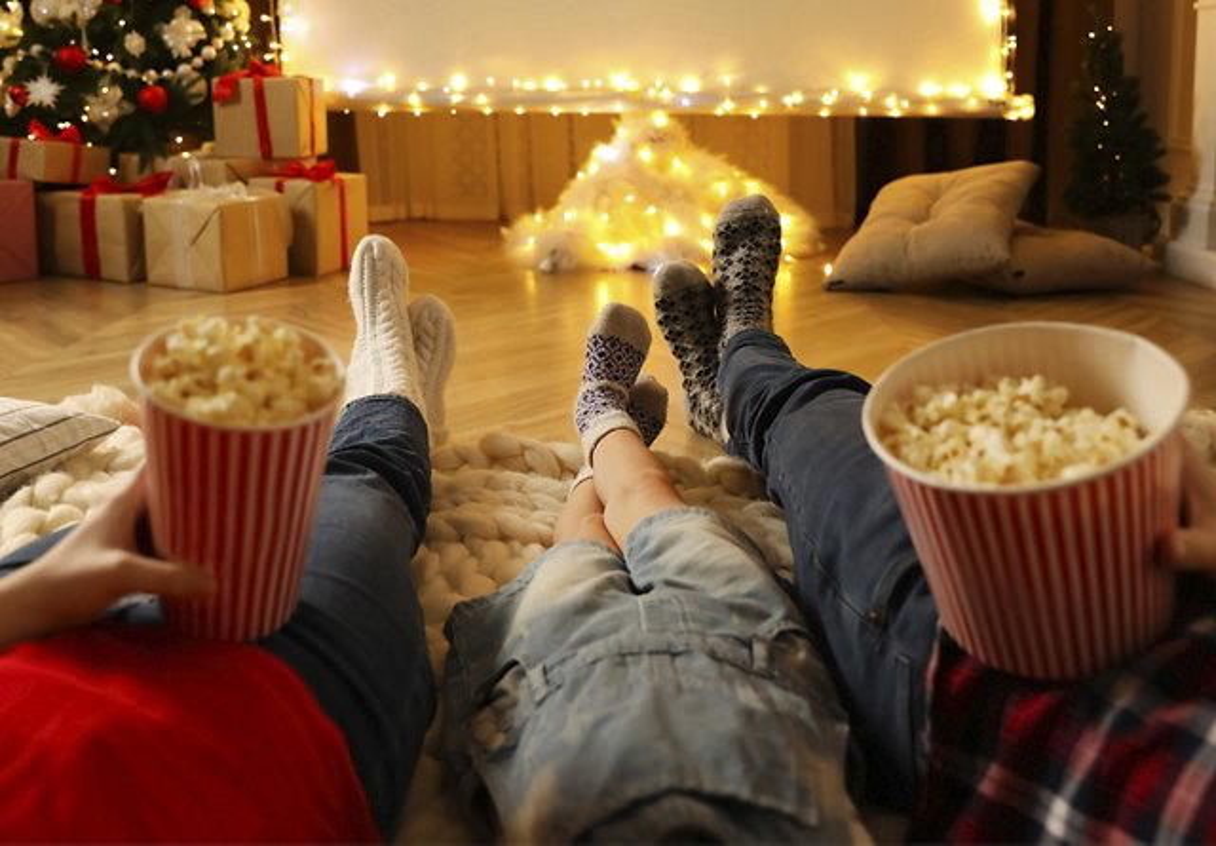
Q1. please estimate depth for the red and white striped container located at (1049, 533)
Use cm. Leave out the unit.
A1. 118.8

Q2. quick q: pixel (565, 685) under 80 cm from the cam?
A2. no

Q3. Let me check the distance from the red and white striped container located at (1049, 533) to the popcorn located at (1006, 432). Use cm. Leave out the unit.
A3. 7.4

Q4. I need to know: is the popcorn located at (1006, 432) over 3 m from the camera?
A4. no

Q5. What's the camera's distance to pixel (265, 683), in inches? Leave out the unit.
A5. 49.2

